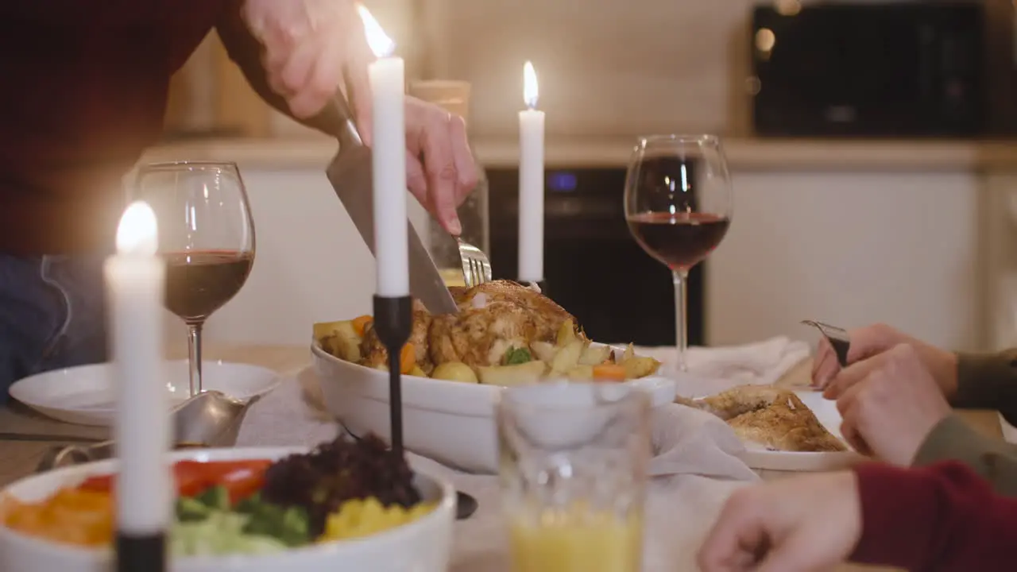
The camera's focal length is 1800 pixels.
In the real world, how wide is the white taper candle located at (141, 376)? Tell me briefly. The white taper candle located at (141, 376) is approximately 0.03 m in width.
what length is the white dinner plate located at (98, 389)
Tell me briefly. At full length, the white dinner plate located at (98, 389) measures close to 0.27 m.
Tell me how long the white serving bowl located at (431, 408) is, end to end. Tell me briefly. The overall length of the white serving bowl located at (431, 408) works out to 0.28 m.
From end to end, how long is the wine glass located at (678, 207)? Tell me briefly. The longest visible dimension of the wine glass located at (678, 207) is 0.24 m.
